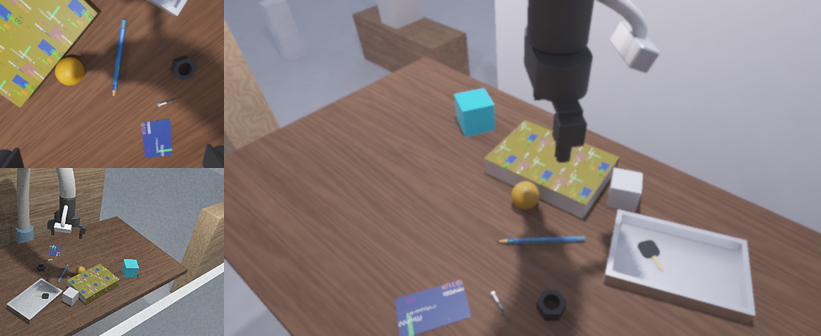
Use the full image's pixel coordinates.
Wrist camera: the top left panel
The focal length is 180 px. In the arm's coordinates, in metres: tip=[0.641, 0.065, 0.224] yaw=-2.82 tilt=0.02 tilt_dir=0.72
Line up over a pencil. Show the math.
Pencil: pixel (119, 55)
Going straight down, the gripper lands at: (113, 59)
Offset right in the image ≈ 0.009 m
Offset up in the image ≈ 0.009 m
Image right, in the arm's axes = (cos(yaw), sin(yaw)) = (cos(-2.82), sin(-2.82)) = (-0.949, -0.316)
Image up, in the arm's axes = (-sin(yaw), cos(yaw)) = (0.316, -0.949)
Move = offset right × image right + offset up × image up = 0.009 × (-0.949, -0.316) + 0.009 × (0.316, -0.949) = (-0.006, -0.011) m
Goal = tip + move = (0.641, 0.065) + (-0.006, -0.011) = (0.635, 0.054) m
Distance to move = √((-0.006)² + (-0.011)²) = 0.013 m
Already lined up (within 0.02 m)? 0.013 < 0.02, so yes
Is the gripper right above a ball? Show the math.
Ball: pixel (69, 71)
Going straight down, the gripper lands at: (113, 59)
Offset right in the image ≈ -0.060 m
Offset up in the image ≈ -0.004 m
Image right, in the arm's axes = (cos(yaw), sin(yaw)) = (cos(-2.82), sin(-2.82)) = (-0.949, -0.316)
Image up, in the arm's axes = (-sin(yaw), cos(yaw)) = (0.316, -0.949)
Move = offset right × image right + offset up × image up = -0.060 × (-0.949, -0.316) + (-0.004) × (0.316, -0.949) = (0.056, 0.023) m
Goal = tip + move = (0.641, 0.065) + (0.056, 0.023) = (0.697, 0.088) m
Distance to move = √(0.056² + 0.023²) = 0.061 m
Lined up (within 0.02 m)? 0.061 ≥ 0.02, so no
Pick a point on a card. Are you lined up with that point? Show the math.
Card: pixel (157, 138)
Going straight down, the gripper lands at: (113, 59)
Offset right in the image ≈ 0.083 m
Offset up in the image ≈ -0.155 m
Image right, in the arm's axes = (cos(yaw), sin(yaw)) = (cos(-2.82), sin(-2.82)) = (-0.949, -0.316)
Image up, in the arm's axes = (-sin(yaw), cos(yaw)) = (0.316, -0.949)
Move = offset right × image right + offset up × image up = 0.083 × (-0.949, -0.316) + (-0.155) × (0.316, -0.949) = (-0.128, 0.121) m
Goal = tip + move = (0.641, 0.065) + (-0.128, 0.121) = (0.513, 0.186) m
Distance to move = √((-0.128)² + 0.121²) = 0.176 m
Lined up (within 0.02 m)? 0.176 ≥ 0.02, so no
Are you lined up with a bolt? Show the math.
Bolt: pixel (166, 102)
Going straight down, the gripper lands at: (113, 59)
Offset right in the image ≈ 0.091 m
Offset up in the image ≈ -0.076 m
Image right, in the arm's axes = (cos(yaw), sin(yaw)) = (cos(-2.82), sin(-2.82)) = (-0.949, -0.316)
Image up, in the arm's axes = (-sin(yaw), cos(yaw)) = (0.316, -0.949)
Move = offset right × image right + offset up × image up = 0.091 × (-0.949, -0.316) + (-0.076) × (0.316, -0.949) = (-0.110, 0.043) m
Goal = tip + move = (0.641, 0.065) + (-0.110, 0.043) = (0.531, 0.108) m
Distance to move = √((-0.110)² + 0.043²) = 0.118 m
Lined up (within 0.02 m)? 0.118 ≥ 0.02, so no
